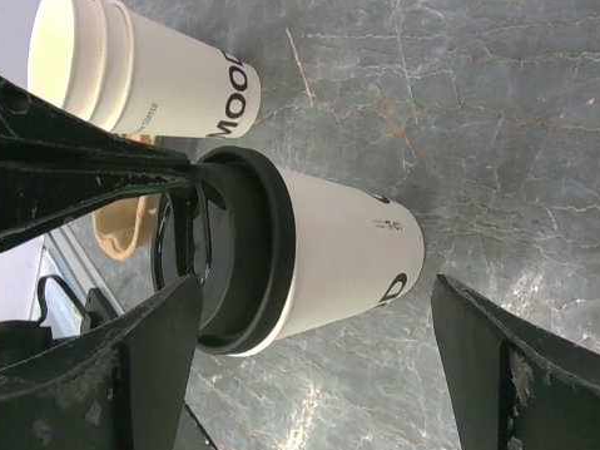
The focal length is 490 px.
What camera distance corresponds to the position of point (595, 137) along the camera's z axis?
20.7 centimetres

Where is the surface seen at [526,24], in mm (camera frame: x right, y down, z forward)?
(110, -98, 230)

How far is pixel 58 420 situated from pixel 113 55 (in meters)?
0.265

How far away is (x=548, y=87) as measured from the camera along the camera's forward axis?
0.730 ft

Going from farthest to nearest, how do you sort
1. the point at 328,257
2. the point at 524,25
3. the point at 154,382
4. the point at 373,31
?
the point at 373,31, the point at 524,25, the point at 328,257, the point at 154,382

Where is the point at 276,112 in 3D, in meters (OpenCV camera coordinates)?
(-0.017, -0.085, 0.368)

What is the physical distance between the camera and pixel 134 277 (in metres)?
0.538

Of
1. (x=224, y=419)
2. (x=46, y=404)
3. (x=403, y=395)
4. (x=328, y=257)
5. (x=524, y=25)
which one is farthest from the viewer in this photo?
(x=224, y=419)

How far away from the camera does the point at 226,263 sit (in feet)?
0.597

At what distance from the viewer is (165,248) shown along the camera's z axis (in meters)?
0.218

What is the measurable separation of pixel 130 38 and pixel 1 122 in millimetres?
193

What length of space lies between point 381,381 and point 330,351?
0.044 meters

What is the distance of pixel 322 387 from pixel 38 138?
0.805ft

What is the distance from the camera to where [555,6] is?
0.220m

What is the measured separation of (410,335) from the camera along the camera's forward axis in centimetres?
27.6

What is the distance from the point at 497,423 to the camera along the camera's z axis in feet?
0.314

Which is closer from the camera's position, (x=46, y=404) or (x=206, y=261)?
(x=46, y=404)

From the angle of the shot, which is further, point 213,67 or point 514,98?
point 213,67

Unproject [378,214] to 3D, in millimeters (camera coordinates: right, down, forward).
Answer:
(39, -5, 239)

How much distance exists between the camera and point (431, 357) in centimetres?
26.6

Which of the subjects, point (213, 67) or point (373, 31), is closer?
point (373, 31)

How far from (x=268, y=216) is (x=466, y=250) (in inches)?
4.66

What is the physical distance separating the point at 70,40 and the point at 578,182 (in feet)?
0.900
